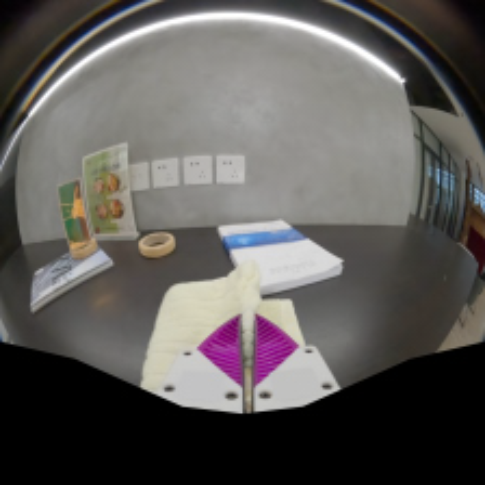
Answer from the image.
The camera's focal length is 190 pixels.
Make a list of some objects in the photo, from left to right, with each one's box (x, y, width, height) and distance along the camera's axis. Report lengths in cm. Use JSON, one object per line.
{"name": "white wall socket", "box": [130, 162, 19, 29], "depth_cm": 52.0}
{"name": "beige tape roll", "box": [139, 232, 36, 26], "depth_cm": 49.9}
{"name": "white wall socket", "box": [152, 158, 28, 30], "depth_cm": 53.2}
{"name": "white wall socket", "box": [184, 156, 28, 28], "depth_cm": 54.6}
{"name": "white wall socket", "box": [217, 156, 28, 28], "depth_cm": 56.0}
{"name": "white blue book", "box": [219, 221, 125, 73], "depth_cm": 40.0}

